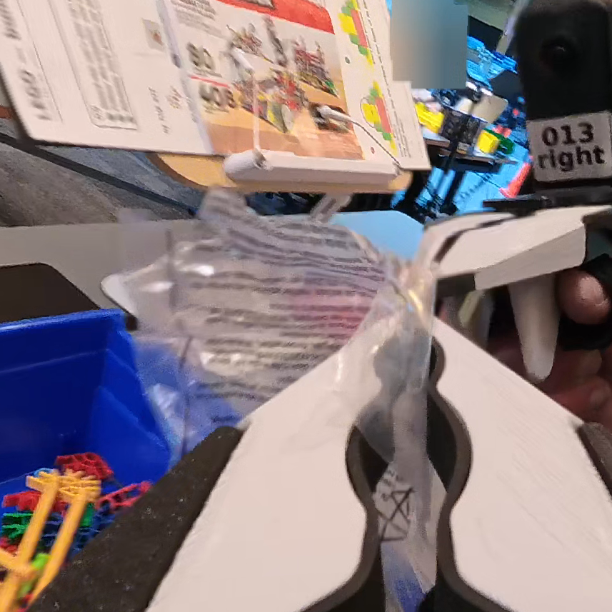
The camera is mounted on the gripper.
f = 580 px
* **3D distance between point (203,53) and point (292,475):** 42.6 centimetres
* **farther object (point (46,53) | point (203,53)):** point (203,53)
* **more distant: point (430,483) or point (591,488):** point (430,483)
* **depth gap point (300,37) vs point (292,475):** 46.0 centimetres
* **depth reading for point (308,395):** 10.3 centimetres
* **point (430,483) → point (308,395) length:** 3.6 centimetres
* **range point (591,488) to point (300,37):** 53.7 centimetres
